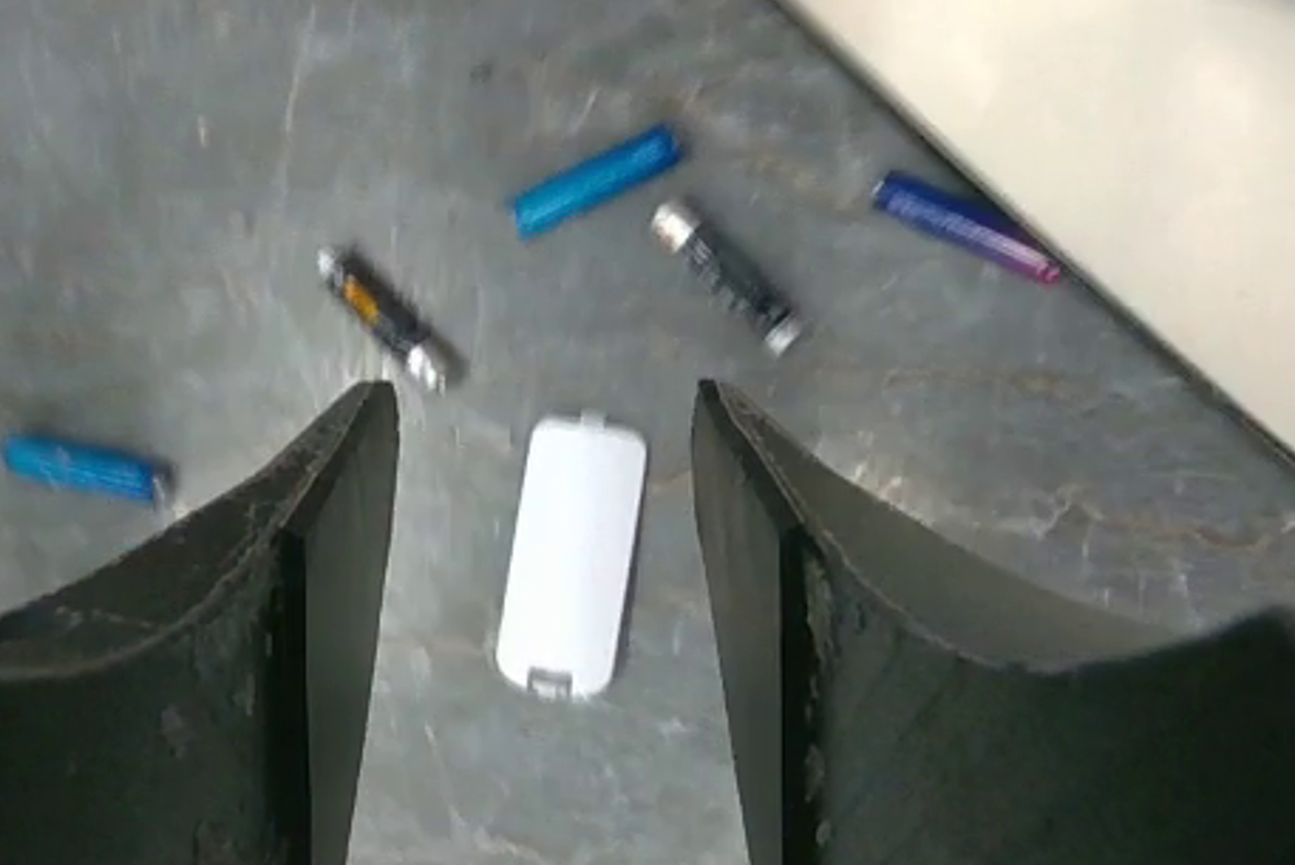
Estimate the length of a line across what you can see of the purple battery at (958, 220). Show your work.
Actual size ≈ 4.2 cm
Endpoints: (875, 184), (1057, 263)
Size in pixels = √((1057 - 875)² + (263 - 184)²) = 198 px
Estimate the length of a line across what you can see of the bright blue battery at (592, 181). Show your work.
Actual size ≈ 4.2 cm
Endpoints: (517, 220), (682, 137)
Size in pixels = √((682 - 517)² + (220 - 137)²) = 185 px
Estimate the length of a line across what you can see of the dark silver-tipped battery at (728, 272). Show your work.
Actual size ≈ 4.3 cm
Endpoints: (661, 205), (795, 339)
Size in pixels = √((795 - 661)² + (339 - 205)²) = 190 px
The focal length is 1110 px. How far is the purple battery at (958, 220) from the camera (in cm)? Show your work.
Distance = focal length · actual size / size in pixels = 1110 · 4.2 / 198 = 23.5 cm
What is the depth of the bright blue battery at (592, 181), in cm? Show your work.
Distance = focal length · actual size / size in pixels = 1110 · 4.2 / 185 = 25.2 cm
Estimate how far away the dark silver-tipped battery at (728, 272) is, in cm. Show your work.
Distance = focal length · actual size / size in pixels = 1110 · 4.3 / 190 = 25.1 cm
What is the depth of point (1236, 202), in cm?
23.2
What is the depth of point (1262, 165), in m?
0.233
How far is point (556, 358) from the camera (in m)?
0.265
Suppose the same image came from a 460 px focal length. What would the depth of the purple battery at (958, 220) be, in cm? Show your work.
Distance = focal length · actual size / size in pixels = 460 · 4.2 / 198 = 9.8 cm
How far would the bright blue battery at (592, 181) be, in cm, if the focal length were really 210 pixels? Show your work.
Distance = focal length · actual size / size in pixels = 210 · 4.2 / 185 = 4.8 cm
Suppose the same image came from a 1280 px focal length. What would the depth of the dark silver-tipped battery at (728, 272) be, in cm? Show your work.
Distance = focal length · actual size / size in pixels = 1280 · 4.3 / 190 = 29.0 cm
